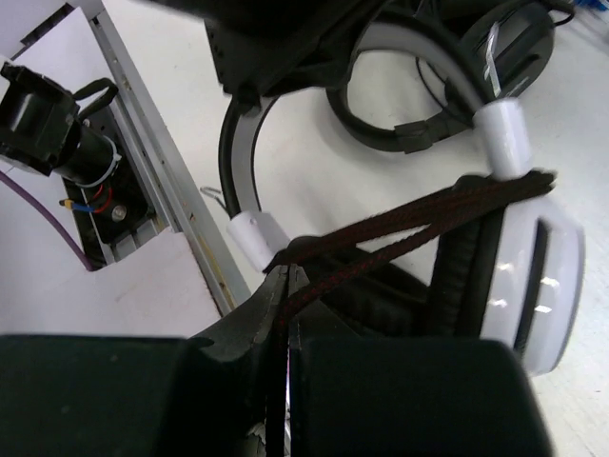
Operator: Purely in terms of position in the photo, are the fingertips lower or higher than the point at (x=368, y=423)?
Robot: higher
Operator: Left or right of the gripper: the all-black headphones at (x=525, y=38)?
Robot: right
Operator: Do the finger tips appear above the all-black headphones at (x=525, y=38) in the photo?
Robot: no
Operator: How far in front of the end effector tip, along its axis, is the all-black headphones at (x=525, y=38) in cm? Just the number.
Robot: 19.3
